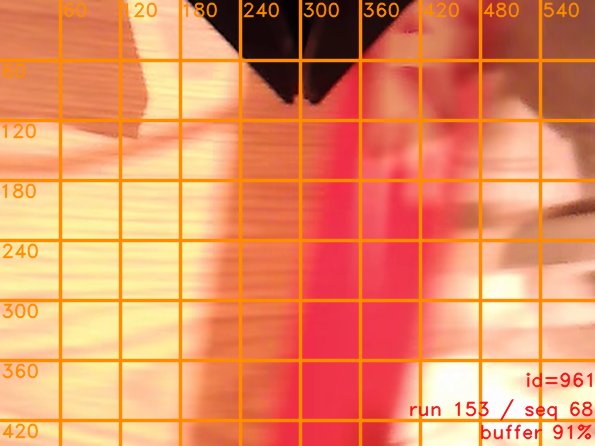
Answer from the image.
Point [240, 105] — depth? approximately 20.6 cm
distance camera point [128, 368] approximately 21.7 cm
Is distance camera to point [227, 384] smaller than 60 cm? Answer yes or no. yes
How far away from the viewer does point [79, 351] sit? approximately 21.3 cm
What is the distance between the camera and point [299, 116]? approximately 21.0 cm
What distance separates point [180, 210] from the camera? approximately 20.9 cm
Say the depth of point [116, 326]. approximately 21.4 cm
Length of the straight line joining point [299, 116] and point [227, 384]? approximately 7.9 cm
